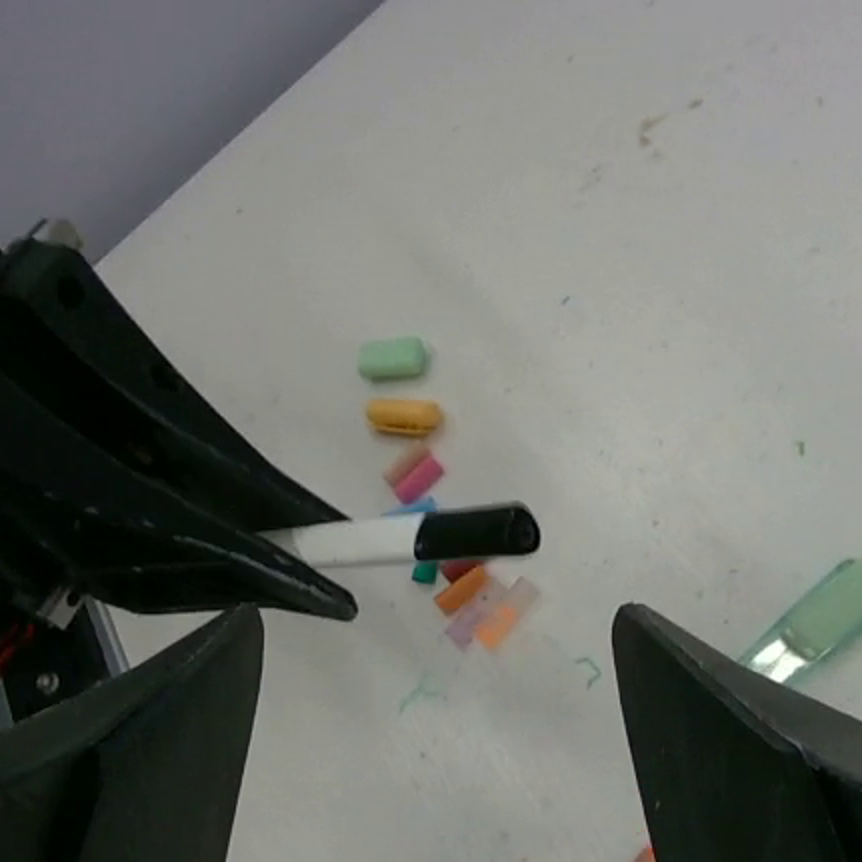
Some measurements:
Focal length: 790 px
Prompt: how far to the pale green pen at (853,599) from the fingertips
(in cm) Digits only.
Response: 25.5

